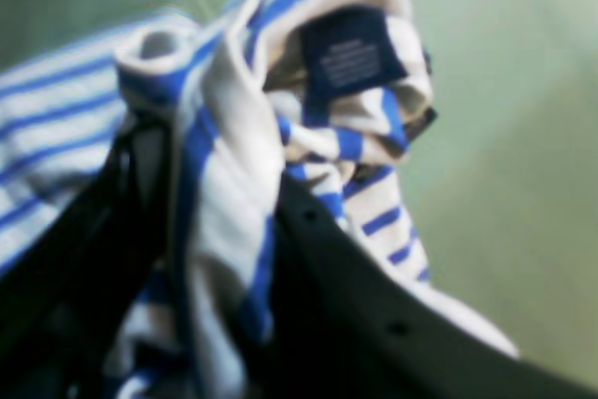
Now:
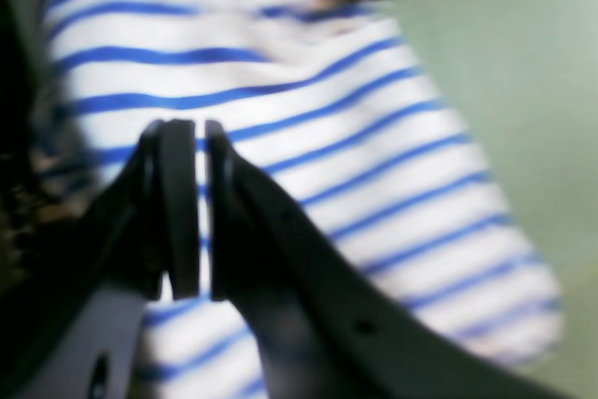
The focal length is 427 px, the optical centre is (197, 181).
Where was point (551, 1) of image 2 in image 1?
out of view
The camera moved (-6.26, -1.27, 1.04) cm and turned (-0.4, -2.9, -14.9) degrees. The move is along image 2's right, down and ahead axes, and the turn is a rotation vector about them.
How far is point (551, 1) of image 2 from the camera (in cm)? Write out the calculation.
Match in image 1: out of view, so can't triangulate
Estimated depth ≈ 27.6 cm
